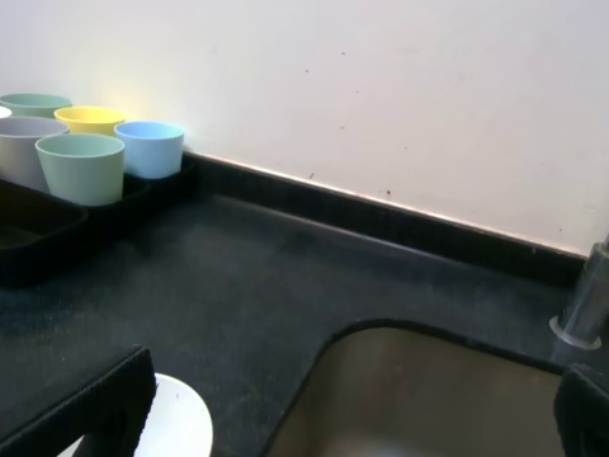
1. Horizontally speaking, is the faucet at (605, 296) right of the tool tip?
yes
2. Looking down from my wrist, is the green cup at (81, 188) off to my left?
yes
3. Tell me the distance from the camera to the green cup at (81, 188). I need it in millimetres. Roughly is fine.
405 millimeters
4. How far is it, along the gripper's heading, from the fingertips to the faucet at (605, 296)? I need it in millimetres. Roughly is fine.
227 millimeters
